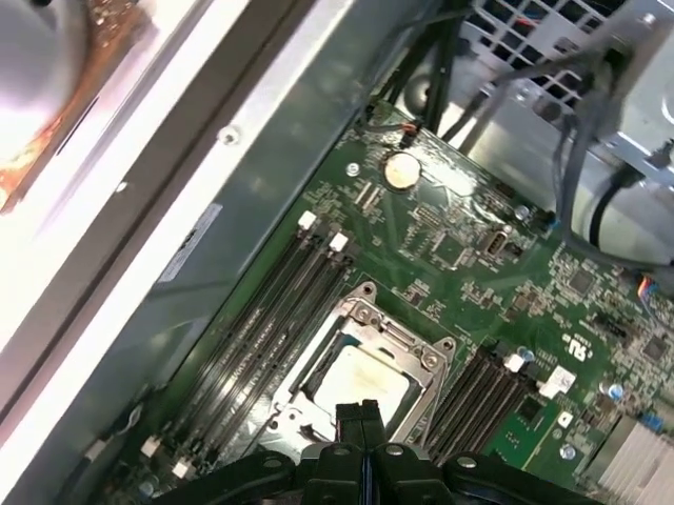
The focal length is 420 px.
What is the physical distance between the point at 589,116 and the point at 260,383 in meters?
0.21

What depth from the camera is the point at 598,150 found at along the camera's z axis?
0.833 ft

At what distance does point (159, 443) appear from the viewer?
0.724 ft

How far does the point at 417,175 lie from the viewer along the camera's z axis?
0.23 meters

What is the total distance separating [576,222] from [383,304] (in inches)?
5.13

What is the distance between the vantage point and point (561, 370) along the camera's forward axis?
238mm

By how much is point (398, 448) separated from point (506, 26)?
0.22 meters

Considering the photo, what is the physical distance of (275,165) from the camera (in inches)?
6.43

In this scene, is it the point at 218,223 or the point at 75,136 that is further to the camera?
the point at 75,136

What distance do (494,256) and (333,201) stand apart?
3.85 inches

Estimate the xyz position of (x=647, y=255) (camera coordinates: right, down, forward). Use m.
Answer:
(0.193, -0.001, 0.255)

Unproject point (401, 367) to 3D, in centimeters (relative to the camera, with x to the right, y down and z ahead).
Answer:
(3.7, 6.1, 23.1)

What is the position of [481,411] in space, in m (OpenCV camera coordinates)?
(0.083, 0.087, 0.234)

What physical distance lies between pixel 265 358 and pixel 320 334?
0.03m

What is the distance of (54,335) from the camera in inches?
3.47

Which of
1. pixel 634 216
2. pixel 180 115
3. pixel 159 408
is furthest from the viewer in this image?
pixel 634 216

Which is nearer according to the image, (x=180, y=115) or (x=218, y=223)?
(x=180, y=115)

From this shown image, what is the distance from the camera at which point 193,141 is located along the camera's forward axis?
8.9 centimetres

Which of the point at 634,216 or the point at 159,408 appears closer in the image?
the point at 159,408

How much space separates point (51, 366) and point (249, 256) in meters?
0.14

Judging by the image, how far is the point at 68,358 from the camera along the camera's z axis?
0.292ft

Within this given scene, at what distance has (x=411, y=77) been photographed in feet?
0.85

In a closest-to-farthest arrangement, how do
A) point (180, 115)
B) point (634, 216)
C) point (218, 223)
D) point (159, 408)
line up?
point (180, 115) → point (218, 223) → point (159, 408) → point (634, 216)
